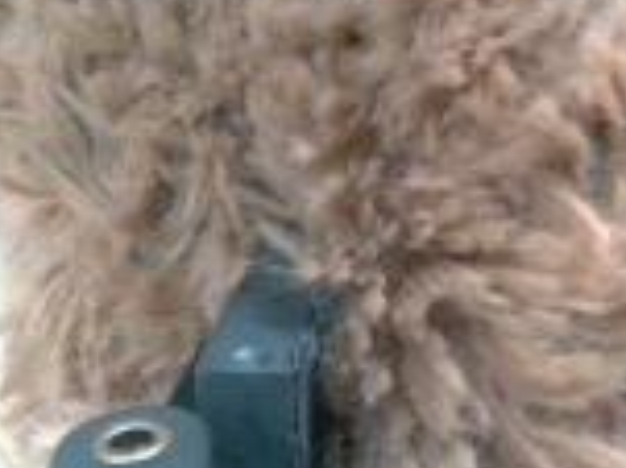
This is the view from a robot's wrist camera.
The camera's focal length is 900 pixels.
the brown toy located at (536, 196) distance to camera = 7.1 cm
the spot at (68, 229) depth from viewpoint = 9.6 cm
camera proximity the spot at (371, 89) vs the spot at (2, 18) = the spot at (371, 89)
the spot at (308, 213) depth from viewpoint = 7.9 cm
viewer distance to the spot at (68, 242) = 9.6 cm
